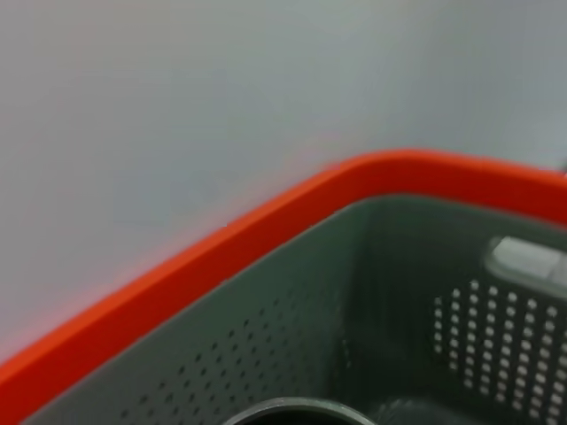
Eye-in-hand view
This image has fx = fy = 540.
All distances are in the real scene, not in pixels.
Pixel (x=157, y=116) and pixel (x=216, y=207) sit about 5.5 centimetres from each other.
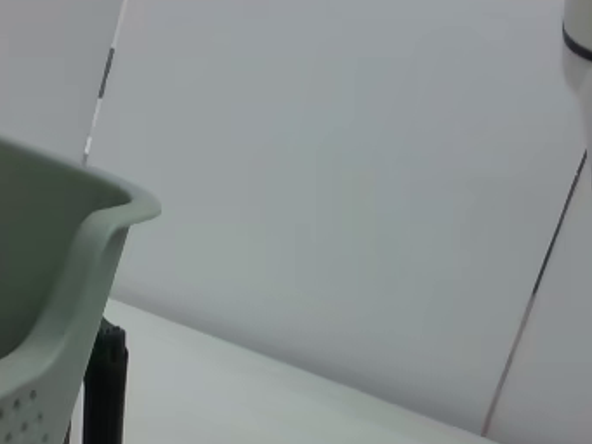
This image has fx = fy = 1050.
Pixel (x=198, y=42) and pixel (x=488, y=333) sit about 32.2 centimetres from each other.
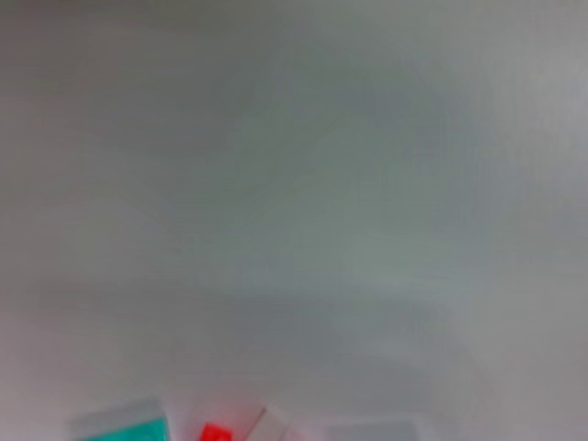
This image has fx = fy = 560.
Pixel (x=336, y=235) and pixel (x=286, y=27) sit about 9.2 centimetres from each other.
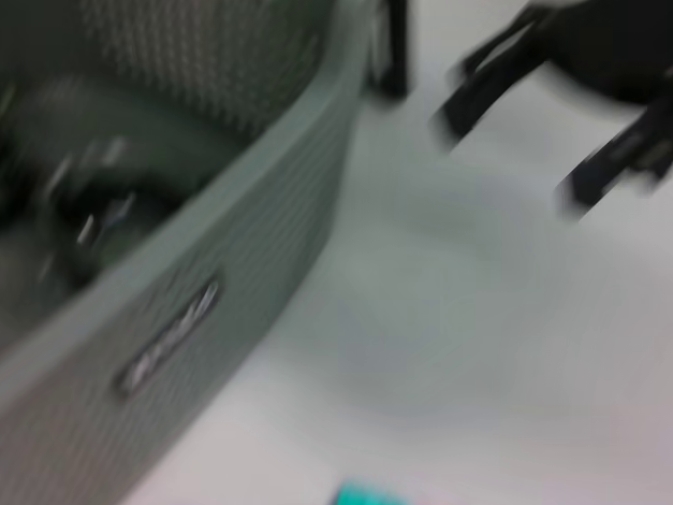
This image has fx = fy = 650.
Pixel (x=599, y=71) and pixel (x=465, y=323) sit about 15.6 centimetres from each other.
